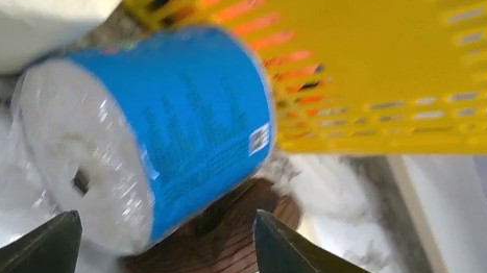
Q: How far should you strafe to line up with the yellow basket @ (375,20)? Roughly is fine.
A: Right by 107 mm
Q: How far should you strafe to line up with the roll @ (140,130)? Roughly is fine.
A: Left by 12 mm
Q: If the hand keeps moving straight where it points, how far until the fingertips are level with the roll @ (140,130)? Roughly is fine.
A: Approx. 45 mm
